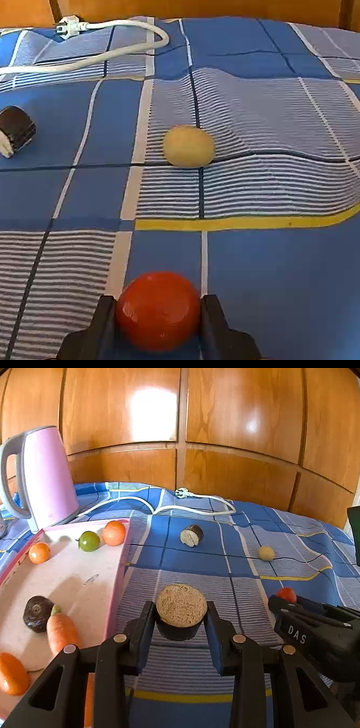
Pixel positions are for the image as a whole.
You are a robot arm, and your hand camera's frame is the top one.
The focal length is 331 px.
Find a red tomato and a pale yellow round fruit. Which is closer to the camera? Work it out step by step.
Red tomato: at (158, 310), depth ~ 10.5 cm
Pale yellow round fruit: at (189, 147), depth ~ 17.6 cm
Depths: 10.5 < 17.6
Closer: red tomato
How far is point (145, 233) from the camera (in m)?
0.158
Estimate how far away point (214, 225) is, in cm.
15.6
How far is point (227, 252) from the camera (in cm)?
14.5
